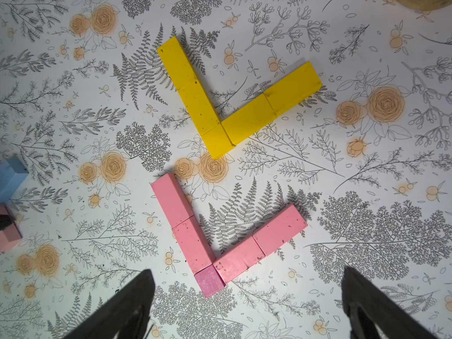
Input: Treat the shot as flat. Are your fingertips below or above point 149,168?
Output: Below
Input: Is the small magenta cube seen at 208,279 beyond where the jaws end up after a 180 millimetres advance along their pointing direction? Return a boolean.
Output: False
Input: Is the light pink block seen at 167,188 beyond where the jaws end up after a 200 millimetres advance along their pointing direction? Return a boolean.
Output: False
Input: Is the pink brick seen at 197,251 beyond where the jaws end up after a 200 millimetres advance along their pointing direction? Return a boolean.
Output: False
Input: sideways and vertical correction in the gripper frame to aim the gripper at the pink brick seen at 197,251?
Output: Left by 2.5 inches, then down by 4.1 inches
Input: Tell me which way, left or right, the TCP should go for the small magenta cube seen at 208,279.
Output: Left
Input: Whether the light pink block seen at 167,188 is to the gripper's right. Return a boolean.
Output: False
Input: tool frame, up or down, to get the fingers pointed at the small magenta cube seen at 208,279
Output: Down
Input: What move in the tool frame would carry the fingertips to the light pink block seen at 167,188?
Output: Left by 4.1 inches, then down by 1.6 inches, then forward by 5.8 inches
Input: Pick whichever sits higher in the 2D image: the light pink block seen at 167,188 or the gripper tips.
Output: The light pink block seen at 167,188
